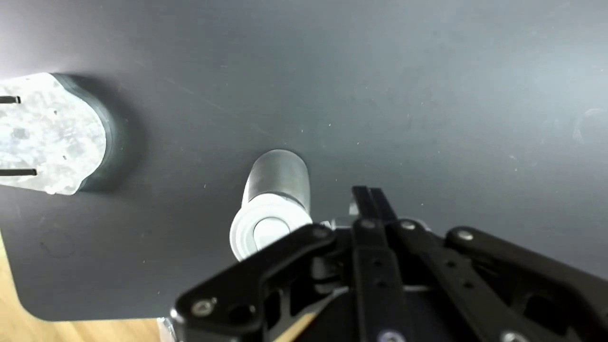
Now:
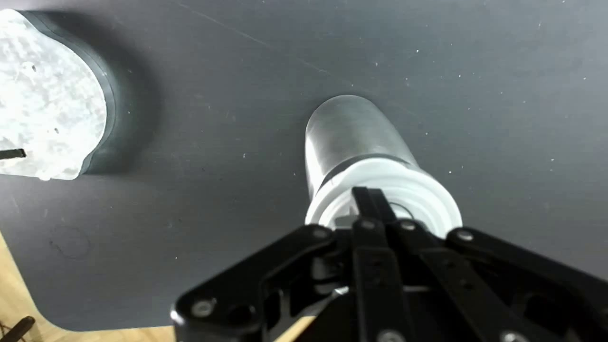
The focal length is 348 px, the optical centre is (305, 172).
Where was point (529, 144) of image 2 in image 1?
[405, 192]
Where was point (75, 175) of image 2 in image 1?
[73, 192]
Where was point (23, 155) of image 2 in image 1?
[35, 173]
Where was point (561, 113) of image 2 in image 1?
[425, 173]
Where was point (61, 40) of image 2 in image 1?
[79, 95]
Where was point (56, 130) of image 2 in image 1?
[64, 157]
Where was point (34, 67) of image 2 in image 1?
[56, 112]
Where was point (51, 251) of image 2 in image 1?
[41, 250]
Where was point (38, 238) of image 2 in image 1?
[32, 239]
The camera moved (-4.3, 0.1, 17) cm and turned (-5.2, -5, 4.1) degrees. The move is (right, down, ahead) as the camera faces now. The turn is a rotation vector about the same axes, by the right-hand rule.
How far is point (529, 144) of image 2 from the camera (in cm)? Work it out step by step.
In image 1: (405, 192)
Lens distortion: small
With the camera's turn undone = (405, 192) rotated by (5.2, 5, -4.1) degrees = (439, 152)
Shift in x = 439 - 529 = -90 px
Pixels from centre = 439 - 305 = 134 px
Depth = (focal length * move right - pixels from centre * move ahead) / shift = (348 * (-4.3) - 134 * 17) / (-90) = (-1496.4 - 2278) / (-90) = -3774.4 / (-90) = 41.9 cm
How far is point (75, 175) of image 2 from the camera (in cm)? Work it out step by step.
In image 1: (73, 192)
Lens distortion: small
With the camera's turn undone = (73, 192) rotated by (5.2, 5, -4.1) degrees = (116, 175)
Shift in x = 116 - 75 = 41 px
Pixels from centre = 116 - 305 = -189 px
Depth = (focal length * move right - pixels from centre * move ahead) / shift = (348 * (-4.3) - (-189) * 17) / 41 = (-1496.4 - (-3213)) / 41 = 1716.6 / 41 = 41.9 cm
